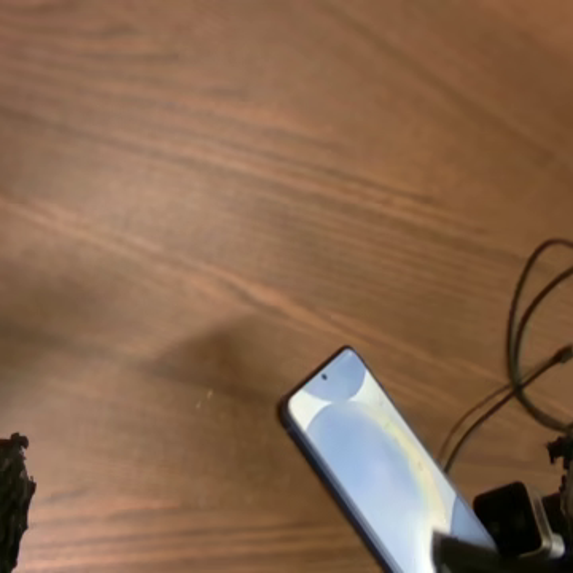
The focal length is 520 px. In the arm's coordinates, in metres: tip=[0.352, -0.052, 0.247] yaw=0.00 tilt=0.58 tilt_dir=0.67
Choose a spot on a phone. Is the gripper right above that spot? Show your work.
Phone: at (401, 503)
Spot straight below the gripper: (91, 301)
Offset right in the picture ≈ 0.121 m
Offset up in the picture ≈ -0.087 m
Picture right, in the arm's axes = (cos(yaw), sin(yaw)) = (cos(0.00), sin(0.00)) = (1.000, 0.000)
Picture up, in the arm's axes = (-sin(yaw), cos(yaw)) = (0.000, 1.000)
Move = offset right × picture right + offset up × picture up = 0.121 × (1.000, 0.000) + (-0.087) × (0.000, 1.000) = (0.121, -0.087) m
Goal = tip + move = (0.352, -0.052) + (0.121, -0.087) = (0.473, -0.139) m
Distance to move = √(0.121² + (-0.087)²) = 0.149 m
Lined up (within 0.02 m)? 0.149 ≥ 0.02, so no
